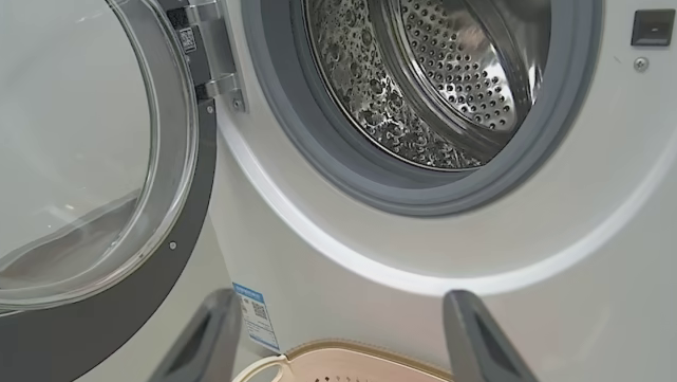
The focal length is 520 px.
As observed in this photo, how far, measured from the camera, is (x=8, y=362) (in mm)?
376

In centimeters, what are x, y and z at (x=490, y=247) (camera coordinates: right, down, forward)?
(13.6, 5.1, 47.3)

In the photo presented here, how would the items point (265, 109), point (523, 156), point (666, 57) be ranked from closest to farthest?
point (666, 57) → point (523, 156) → point (265, 109)

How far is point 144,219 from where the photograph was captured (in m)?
0.45

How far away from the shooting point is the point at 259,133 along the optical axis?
0.58m

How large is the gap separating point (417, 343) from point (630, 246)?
9.40 inches

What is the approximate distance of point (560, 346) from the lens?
443mm

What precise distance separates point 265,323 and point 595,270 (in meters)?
0.46

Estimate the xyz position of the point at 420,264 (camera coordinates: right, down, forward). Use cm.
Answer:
(8.2, 7.3, 52.3)

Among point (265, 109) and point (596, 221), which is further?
point (265, 109)

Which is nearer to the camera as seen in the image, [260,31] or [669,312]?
[669,312]

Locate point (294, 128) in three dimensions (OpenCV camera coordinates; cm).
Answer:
(-4.5, -5.9, 52.5)

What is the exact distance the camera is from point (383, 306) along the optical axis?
1.808 ft

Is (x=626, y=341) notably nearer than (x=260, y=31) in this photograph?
Yes

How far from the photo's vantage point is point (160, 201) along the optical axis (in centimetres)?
47.1

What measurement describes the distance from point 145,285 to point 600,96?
1.318 feet

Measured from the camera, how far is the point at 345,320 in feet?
1.97

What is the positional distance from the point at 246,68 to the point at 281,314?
31.3cm

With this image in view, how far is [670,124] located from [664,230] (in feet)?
0.23

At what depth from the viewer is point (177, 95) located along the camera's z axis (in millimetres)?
500

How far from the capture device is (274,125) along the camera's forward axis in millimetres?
563

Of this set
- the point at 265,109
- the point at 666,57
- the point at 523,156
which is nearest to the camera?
the point at 666,57
